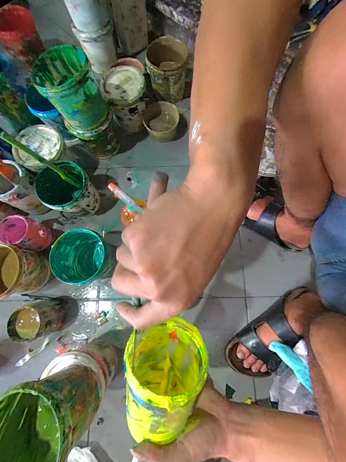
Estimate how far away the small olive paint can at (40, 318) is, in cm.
48.2
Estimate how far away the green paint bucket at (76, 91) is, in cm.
46.4
